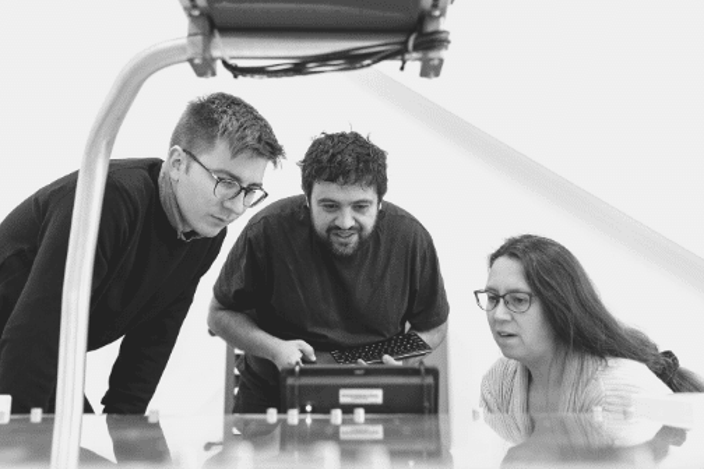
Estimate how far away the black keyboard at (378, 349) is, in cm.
194.8
